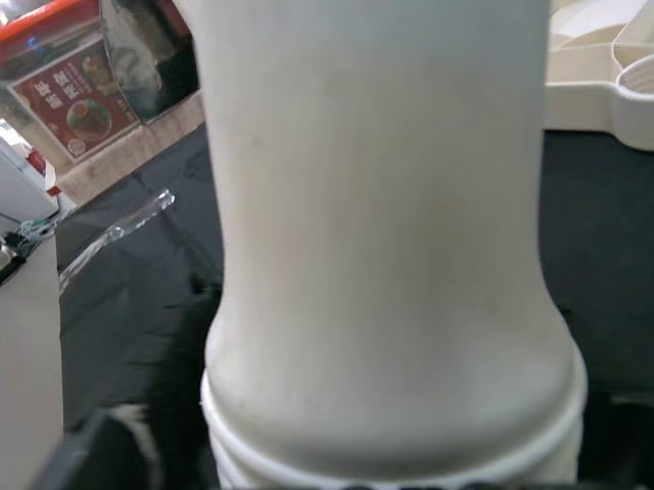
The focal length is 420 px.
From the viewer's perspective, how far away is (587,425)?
0.065 metres

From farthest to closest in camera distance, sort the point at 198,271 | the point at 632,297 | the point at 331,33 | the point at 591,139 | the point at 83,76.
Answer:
the point at 83,76, the point at 198,271, the point at 591,139, the point at 632,297, the point at 331,33

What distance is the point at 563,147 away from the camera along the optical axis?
27.9 centimetres

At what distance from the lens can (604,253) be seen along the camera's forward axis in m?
0.208

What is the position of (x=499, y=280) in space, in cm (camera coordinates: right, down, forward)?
(2.5, 0.5, 6.2)

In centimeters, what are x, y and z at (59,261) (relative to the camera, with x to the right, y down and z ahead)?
(-34.9, 1.7, 53.5)

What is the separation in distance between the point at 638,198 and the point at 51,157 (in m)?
1.086

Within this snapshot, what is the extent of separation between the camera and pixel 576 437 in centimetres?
6.5

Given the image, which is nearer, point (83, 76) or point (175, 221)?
point (175, 221)

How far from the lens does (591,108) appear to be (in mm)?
268

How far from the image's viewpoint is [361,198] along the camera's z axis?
53 mm

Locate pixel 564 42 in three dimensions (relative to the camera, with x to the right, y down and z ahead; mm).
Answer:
(202, -178, 358)

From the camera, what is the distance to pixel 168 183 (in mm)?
571

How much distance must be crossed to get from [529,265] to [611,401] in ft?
0.074

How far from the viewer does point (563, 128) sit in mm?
288

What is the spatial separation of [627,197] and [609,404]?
0.212m

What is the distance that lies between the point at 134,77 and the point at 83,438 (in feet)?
3.446

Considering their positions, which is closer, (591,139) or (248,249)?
(248,249)

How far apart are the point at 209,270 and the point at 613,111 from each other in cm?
31.3

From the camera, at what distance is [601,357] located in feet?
0.223

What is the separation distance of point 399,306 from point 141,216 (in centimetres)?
52.6

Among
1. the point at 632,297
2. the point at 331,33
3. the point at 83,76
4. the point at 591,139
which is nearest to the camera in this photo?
the point at 331,33

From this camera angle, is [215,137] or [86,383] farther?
[86,383]
